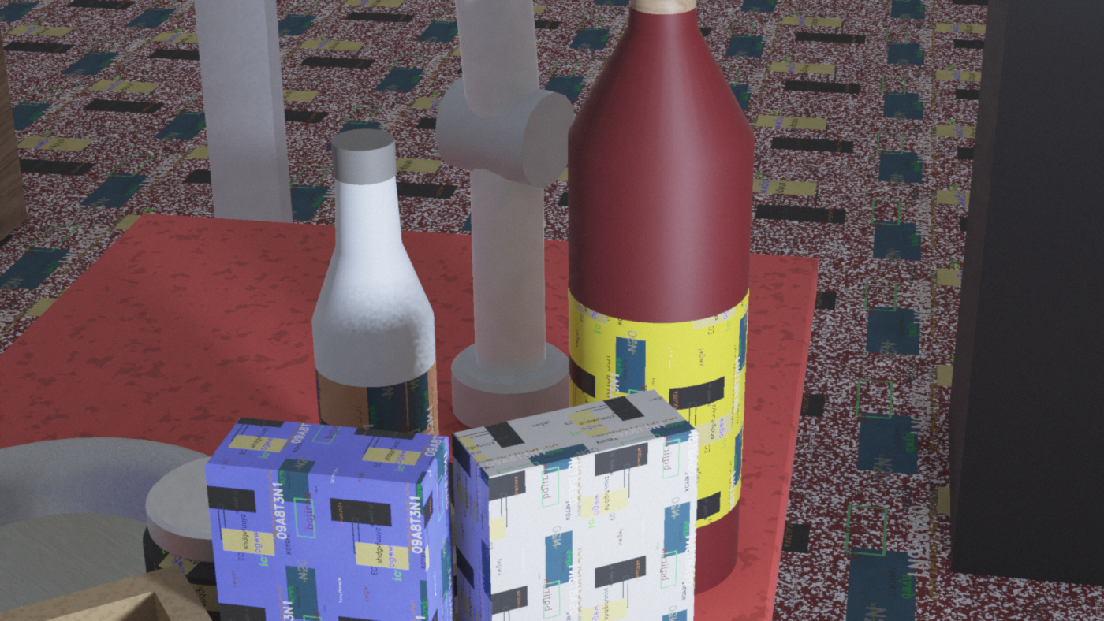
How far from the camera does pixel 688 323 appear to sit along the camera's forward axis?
0.860 metres

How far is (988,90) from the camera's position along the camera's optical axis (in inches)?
77.81

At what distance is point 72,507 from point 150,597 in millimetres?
294

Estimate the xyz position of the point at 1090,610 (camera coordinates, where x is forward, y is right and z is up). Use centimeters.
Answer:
(195.9, 57.4, -32.0)

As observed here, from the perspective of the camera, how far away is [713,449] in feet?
2.945

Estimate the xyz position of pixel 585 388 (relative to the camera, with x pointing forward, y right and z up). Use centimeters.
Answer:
(89.4, 1.6, -3.8)

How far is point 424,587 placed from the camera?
68.3 cm

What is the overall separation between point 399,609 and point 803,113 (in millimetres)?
2792

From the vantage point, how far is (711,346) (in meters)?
0.871

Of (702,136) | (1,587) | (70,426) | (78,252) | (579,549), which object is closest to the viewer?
(579,549)

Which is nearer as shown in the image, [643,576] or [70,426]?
[643,576]

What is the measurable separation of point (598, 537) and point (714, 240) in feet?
0.626

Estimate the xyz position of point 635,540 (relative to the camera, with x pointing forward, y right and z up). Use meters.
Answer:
(0.719, 0.033, -0.090)

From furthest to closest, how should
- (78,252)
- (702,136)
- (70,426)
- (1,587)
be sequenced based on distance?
(78,252) → (70,426) → (1,587) → (702,136)

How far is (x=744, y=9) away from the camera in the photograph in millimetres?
4010

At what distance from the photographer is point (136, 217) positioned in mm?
2970

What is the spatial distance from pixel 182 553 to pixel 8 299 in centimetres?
202.2

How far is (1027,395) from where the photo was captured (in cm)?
191.4

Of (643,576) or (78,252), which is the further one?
(78,252)

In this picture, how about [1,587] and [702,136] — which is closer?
[702,136]

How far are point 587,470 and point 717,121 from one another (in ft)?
0.690

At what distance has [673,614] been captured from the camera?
74.3 cm

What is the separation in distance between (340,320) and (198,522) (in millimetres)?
144
